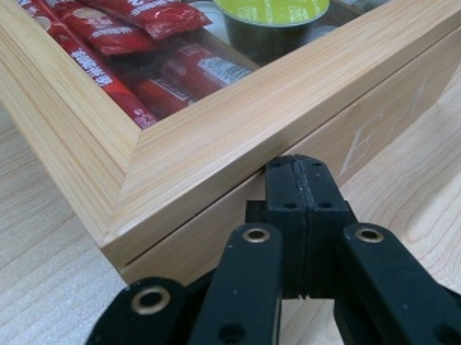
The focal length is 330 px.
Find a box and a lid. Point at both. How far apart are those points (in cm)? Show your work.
Box: pixel (157, 183), depth: about 7.7 cm
Lid: pixel (261, 3), depth: about 14.2 cm
Offset in the image plane: about 7.9 cm
Depth offset = 14.2 - 7.7 = 6.5 cm
Distance = sqrt(offset in the image plane^2 + depth offset^2) = sqrt(7.9^2 + 6.5^2) = 10.2 cm
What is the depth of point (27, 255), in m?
0.153
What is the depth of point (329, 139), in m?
0.108
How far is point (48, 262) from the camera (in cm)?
15.1
